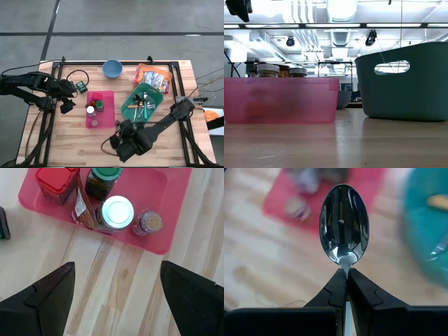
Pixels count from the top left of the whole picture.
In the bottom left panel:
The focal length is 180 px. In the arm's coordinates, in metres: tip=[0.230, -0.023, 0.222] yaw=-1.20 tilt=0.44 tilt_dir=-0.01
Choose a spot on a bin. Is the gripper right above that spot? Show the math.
Bin: at (167, 218)
Where the gripper would land: (86, 254)
Gap right in the picture: about 0.150 m
Gap up in the picture: about 0.067 m
Picture right, in the arm's axes = (cos(yaw), sin(yaw)) = (cos(-1.20), sin(-1.20)) = (0.362, -0.932)
Picture up, in the arm's axes = (-sin(yaw), cos(yaw)) = (0.932, 0.362)
Move = gap right * picture right + gap up * picture up = 0.150 * (0.362, -0.932) + 0.067 * (0.932, 0.362) = (0.117, -0.116) m
Target = tip + move = (0.230, -0.023) + (0.117, -0.116) = (0.347, -0.139) m
Length of the move = sqrt(0.117^2 + (-0.116)^2) = 0.165 m
Lined up (within 0.02 m)? 0.165 >= 0.02, so no
